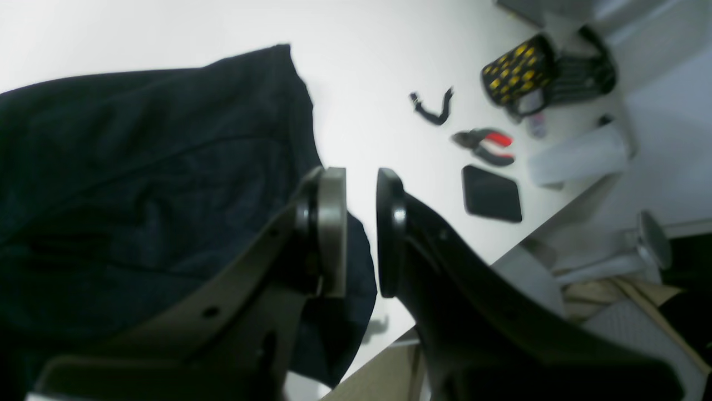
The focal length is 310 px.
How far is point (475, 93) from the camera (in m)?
0.56
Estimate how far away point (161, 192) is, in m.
0.24
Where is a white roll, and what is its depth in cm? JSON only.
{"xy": [579, 159], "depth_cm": 55.1}
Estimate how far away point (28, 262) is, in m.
0.20
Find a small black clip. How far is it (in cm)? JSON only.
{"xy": [435, 118], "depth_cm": 46.0}
